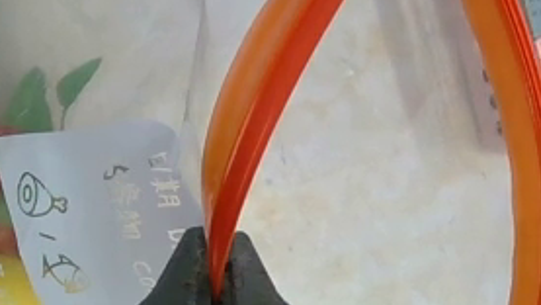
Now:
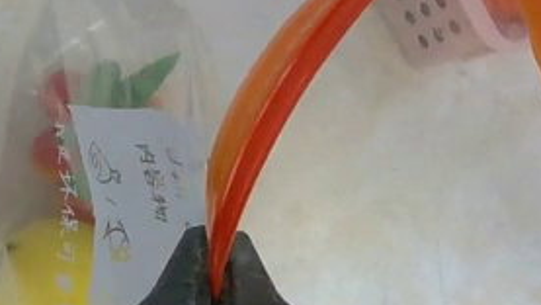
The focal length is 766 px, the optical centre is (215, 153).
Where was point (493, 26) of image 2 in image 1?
out of view
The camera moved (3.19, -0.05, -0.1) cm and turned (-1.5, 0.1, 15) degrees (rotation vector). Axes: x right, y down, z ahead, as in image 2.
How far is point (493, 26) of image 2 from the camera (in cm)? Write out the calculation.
In image 1: out of view, so can't triangulate
Estimated depth ≈ 35.2 cm
